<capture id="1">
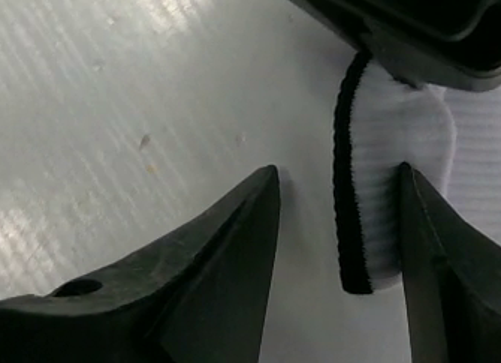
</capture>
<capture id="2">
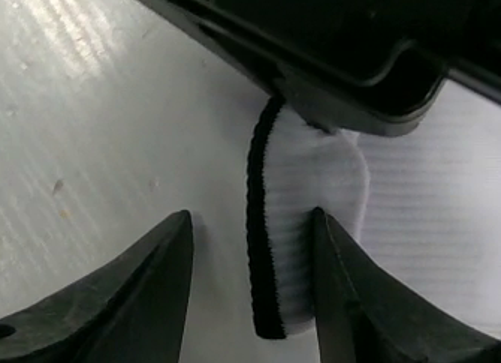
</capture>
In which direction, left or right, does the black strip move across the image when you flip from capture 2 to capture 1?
right
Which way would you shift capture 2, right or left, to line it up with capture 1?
right
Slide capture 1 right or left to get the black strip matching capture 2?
left
